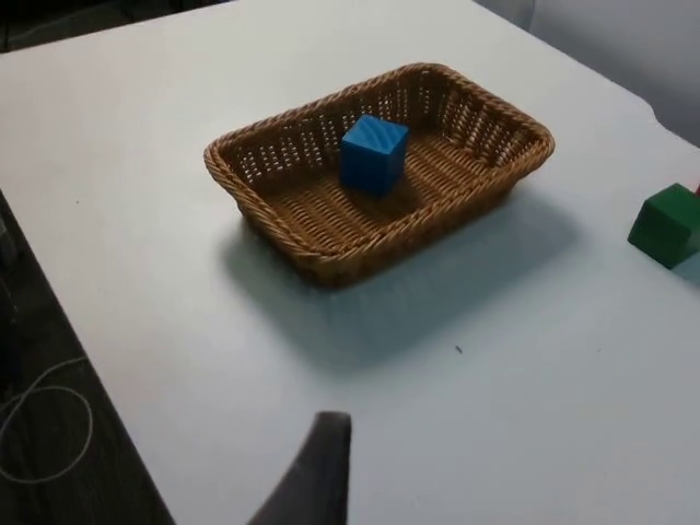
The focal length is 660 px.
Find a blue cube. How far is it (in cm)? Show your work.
Pixel: (374, 154)
Edge pixels: (361, 191), (383, 119)
Apparent span = sqrt((383 - 361)^2 + (191 - 119)^2) = 75 px
True span: about 7.1 cm
Distance from the camera = focal length * true span / apparent span = 660 * 7.1 / 75 = 62.5 cm
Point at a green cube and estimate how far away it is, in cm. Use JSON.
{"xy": [667, 224], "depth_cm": 60.2}
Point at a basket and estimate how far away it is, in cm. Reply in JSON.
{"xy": [327, 257], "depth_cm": 51.3}
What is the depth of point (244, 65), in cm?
83.8
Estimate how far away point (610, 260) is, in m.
0.62
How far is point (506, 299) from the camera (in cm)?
58.2
